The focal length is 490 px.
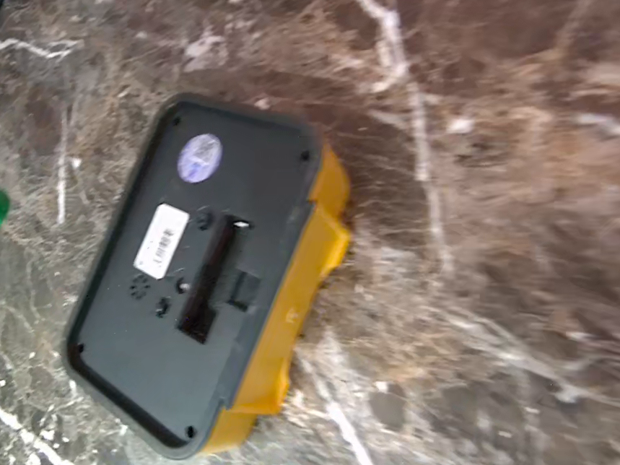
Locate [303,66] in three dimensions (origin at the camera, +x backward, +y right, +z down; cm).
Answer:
(-27.1, -0.6, -8.3)

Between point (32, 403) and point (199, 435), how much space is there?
0.510 ft

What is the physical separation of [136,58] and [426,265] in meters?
0.229

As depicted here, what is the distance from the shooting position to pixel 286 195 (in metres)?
0.213

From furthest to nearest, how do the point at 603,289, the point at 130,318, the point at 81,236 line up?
1. the point at 81,236
2. the point at 130,318
3. the point at 603,289

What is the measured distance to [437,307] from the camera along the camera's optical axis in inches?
8.56

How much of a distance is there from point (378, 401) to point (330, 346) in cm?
2.9

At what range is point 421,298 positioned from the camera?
22.0 cm

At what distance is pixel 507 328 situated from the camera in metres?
0.208

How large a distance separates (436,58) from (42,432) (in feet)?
0.951

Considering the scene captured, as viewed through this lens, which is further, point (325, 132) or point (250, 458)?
point (325, 132)

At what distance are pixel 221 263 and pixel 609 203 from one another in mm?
150

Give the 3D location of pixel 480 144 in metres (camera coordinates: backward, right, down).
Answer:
(-0.230, 0.069, -0.034)

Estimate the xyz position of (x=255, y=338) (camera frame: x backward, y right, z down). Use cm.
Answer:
(-19.5, -2.3, 4.0)

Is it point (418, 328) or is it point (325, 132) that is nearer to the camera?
point (418, 328)

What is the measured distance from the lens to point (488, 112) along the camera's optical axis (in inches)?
9.16

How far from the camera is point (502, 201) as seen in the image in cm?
22.1

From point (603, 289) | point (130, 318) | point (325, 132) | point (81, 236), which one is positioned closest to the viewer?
point (603, 289)

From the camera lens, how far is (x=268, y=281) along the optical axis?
0.199m

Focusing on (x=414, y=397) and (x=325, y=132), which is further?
(x=325, y=132)

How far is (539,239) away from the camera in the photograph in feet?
0.699

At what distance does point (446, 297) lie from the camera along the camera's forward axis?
8.57 inches

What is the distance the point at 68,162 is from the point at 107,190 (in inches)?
1.90
